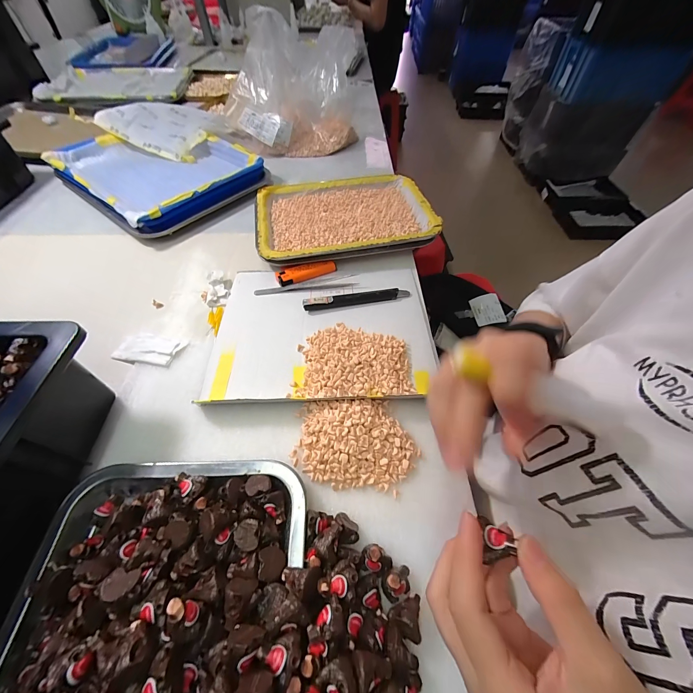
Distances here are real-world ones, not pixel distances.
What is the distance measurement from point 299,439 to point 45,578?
18.5 cm

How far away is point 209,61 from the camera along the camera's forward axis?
90.9 cm

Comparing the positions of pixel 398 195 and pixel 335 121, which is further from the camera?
pixel 335 121

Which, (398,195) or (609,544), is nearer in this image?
(609,544)

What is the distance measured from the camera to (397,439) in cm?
26.1

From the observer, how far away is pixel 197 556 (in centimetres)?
19.2

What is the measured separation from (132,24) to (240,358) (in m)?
1.593

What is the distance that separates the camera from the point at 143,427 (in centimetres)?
27.8

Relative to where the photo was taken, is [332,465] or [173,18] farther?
[173,18]

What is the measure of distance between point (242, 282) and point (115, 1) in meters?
1.521

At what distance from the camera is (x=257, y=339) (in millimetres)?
337

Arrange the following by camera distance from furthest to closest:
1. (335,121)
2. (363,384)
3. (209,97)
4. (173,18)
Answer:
(173,18)
(209,97)
(335,121)
(363,384)

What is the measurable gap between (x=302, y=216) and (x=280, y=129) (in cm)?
27.3

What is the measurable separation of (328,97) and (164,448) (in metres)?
0.671

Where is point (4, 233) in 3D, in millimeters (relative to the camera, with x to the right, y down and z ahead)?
(-525, -173, 448)

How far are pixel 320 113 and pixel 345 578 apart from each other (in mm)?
739

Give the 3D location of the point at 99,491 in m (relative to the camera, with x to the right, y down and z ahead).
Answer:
(-0.198, 0.116, 0.234)

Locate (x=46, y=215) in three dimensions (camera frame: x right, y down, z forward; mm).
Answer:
(-493, -215, 480)

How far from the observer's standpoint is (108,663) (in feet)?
0.483

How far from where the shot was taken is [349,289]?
383mm

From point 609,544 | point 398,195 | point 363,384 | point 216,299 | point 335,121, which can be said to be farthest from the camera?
point 335,121

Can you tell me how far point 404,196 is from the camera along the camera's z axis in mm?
482

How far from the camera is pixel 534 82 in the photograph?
195.3 centimetres
